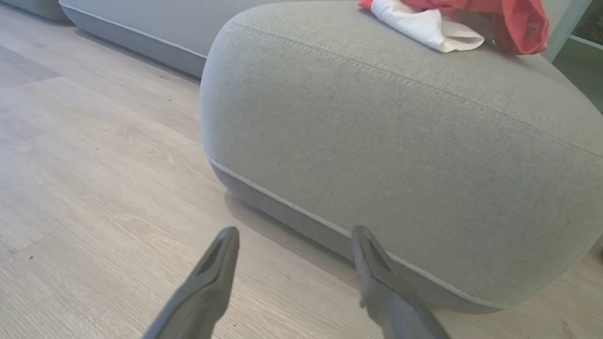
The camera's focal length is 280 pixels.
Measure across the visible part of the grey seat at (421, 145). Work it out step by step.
Real span ≈ 55.0 cm
Opposite edges: (217, 37), (597, 238)
Span in the image = √((597 - 217)² + (238 - 37)²) = 430 px
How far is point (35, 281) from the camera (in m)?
0.40
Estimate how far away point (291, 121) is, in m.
0.38
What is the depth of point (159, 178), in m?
0.62
